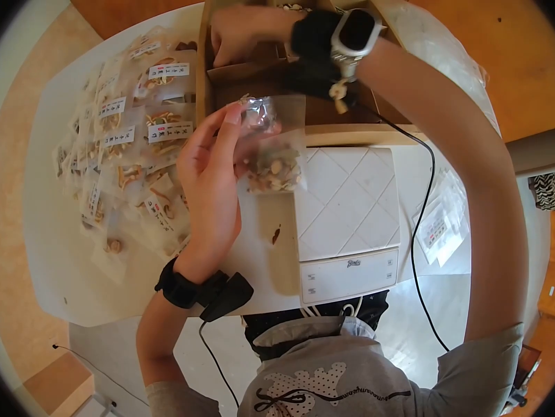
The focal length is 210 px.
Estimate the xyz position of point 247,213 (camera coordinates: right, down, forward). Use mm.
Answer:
(-35, 6, 250)

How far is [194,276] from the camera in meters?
0.172

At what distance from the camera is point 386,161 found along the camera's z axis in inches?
9.05

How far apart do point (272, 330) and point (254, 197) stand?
0.286 metres

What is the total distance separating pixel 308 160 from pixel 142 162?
18.3 cm

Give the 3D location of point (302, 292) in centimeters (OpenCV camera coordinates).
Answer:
(2.8, 9.6, 22.9)

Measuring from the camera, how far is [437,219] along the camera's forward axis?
25.8 centimetres

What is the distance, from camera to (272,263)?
9.78 inches

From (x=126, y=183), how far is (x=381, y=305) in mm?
543

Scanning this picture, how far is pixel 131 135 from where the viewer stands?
0.184 meters

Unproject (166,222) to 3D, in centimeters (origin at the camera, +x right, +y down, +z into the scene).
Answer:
(-12.4, 1.6, 21.6)

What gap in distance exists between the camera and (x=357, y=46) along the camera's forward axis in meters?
0.094

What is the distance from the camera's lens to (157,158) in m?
0.198

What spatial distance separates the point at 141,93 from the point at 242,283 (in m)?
0.247

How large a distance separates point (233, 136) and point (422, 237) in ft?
0.930

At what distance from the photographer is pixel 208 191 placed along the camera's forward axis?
0.152 metres

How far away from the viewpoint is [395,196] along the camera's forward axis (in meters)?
0.229
